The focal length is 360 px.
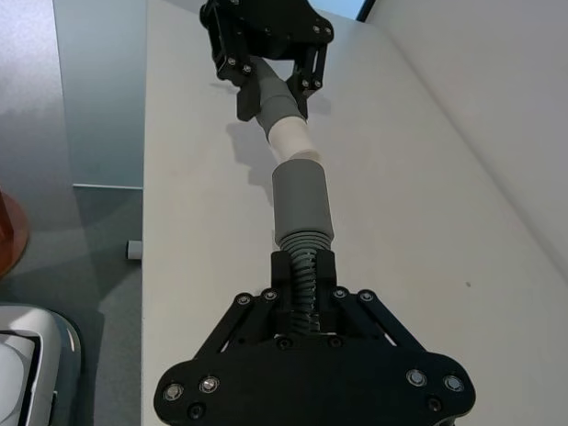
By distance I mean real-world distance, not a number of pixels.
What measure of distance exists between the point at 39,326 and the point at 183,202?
466 millimetres

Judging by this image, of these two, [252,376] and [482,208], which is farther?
[482,208]

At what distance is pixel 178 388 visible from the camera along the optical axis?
0.341 feet

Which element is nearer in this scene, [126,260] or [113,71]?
[113,71]

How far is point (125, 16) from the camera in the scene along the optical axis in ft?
2.719

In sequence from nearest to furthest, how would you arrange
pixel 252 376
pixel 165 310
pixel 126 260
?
pixel 252 376, pixel 165 310, pixel 126 260

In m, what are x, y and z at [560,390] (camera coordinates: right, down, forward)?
(0.240, 0.155, 0.308)

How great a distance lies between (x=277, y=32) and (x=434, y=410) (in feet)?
0.719

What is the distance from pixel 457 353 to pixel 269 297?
238mm

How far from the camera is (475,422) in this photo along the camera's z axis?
27.4 cm

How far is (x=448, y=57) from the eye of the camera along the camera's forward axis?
60.5cm

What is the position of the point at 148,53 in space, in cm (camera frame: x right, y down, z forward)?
(-18.2, -21.4, 48.4)

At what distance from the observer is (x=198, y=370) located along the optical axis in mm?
109

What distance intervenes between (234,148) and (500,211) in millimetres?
333

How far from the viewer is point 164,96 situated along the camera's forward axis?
437 millimetres

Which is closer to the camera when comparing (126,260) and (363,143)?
(363,143)

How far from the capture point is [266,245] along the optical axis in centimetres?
33.7

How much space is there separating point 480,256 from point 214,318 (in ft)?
0.935

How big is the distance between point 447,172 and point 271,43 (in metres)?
0.323

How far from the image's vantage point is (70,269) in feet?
3.525

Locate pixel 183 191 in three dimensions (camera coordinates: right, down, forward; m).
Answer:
(-0.099, -0.021, 0.357)

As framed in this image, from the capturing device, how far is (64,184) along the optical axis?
125.3 cm

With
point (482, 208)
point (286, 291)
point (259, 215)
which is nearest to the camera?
point (286, 291)
